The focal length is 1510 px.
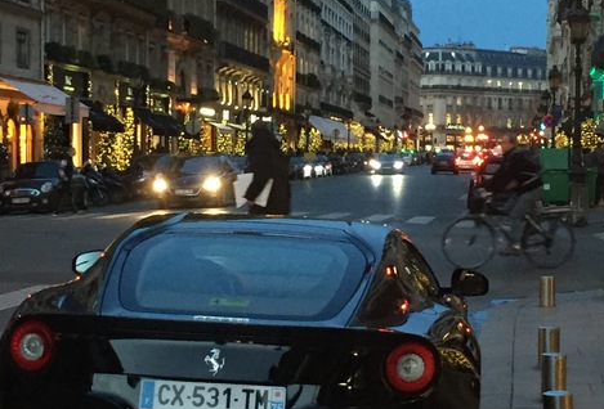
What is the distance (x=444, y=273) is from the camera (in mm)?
18753

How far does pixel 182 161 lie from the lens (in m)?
41.5

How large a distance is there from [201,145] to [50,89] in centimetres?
2235

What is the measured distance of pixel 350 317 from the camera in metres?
5.46

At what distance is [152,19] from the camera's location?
6765 cm

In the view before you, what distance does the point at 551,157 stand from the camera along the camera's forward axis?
3737cm

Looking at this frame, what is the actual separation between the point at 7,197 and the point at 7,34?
14056 millimetres

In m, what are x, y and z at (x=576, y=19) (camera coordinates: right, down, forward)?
(5.97, -4.02, 32.83)

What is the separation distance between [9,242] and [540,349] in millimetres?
15672

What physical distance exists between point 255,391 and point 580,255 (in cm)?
1711

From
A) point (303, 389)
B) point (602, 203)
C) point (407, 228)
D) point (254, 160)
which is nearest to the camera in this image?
point (303, 389)

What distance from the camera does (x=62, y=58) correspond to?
5440 cm

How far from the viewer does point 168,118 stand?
2724 inches

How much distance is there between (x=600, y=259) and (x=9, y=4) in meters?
32.1

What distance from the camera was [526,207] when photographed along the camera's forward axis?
19287 mm

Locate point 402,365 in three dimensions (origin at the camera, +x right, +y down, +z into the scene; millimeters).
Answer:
(356, 573, 5332)

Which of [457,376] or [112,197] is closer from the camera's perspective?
[457,376]

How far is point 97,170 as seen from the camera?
152 ft

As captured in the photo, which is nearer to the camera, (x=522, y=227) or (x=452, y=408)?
(x=452, y=408)

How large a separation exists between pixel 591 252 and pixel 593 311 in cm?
846

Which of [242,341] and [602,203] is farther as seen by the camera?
[602,203]

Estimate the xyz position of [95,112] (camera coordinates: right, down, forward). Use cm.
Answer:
(-772, -345, 5664)

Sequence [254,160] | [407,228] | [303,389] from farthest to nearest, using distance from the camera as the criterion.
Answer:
[407,228] → [254,160] → [303,389]
